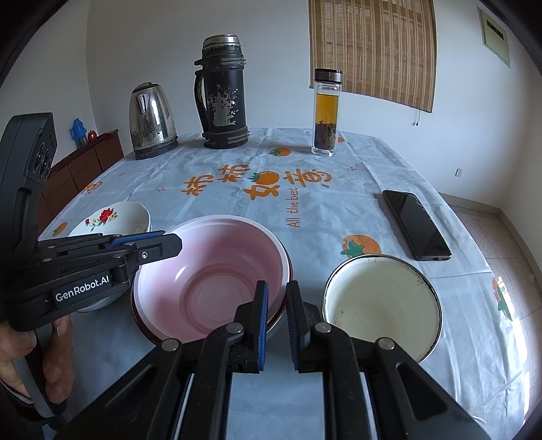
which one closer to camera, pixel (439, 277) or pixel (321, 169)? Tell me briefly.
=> From the camera's viewpoint, the closer of pixel (439, 277) and pixel (321, 169) is pixel (439, 277).
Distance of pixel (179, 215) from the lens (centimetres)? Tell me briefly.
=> The depth of pixel (179, 215) is 29.9 cm.
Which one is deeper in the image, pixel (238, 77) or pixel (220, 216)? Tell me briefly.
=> For pixel (220, 216) versus pixel (238, 77), the deeper object is pixel (238, 77).
